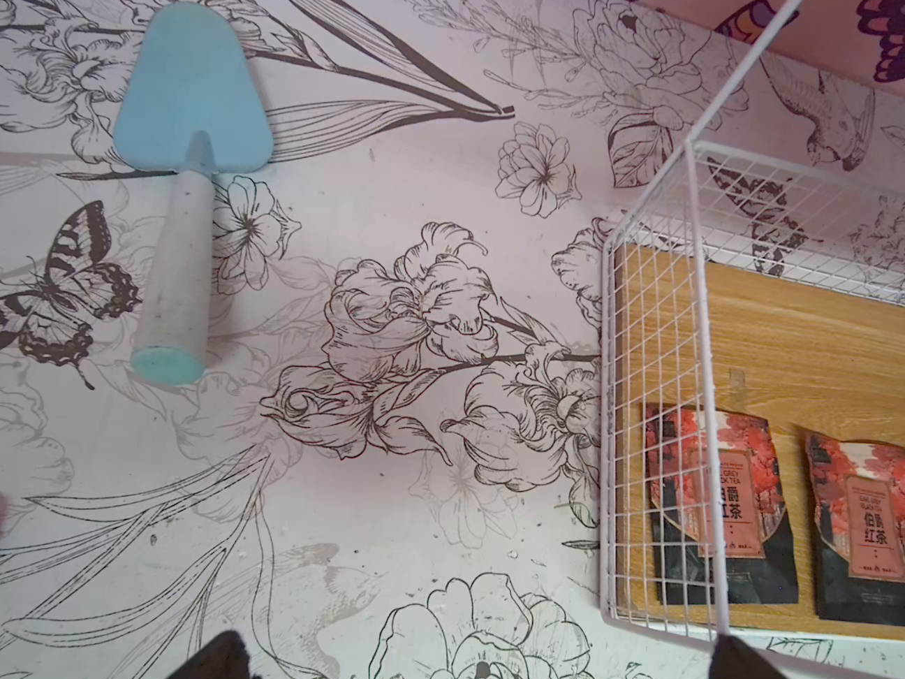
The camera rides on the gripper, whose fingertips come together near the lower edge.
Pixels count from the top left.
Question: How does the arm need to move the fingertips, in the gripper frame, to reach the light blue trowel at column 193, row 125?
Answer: left: 148 mm, up: 95 mm, forward: 211 mm

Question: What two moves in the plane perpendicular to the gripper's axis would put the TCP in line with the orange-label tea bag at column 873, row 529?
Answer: right: 209 mm, down: 85 mm

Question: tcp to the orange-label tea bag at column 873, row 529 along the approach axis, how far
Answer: about 131 mm

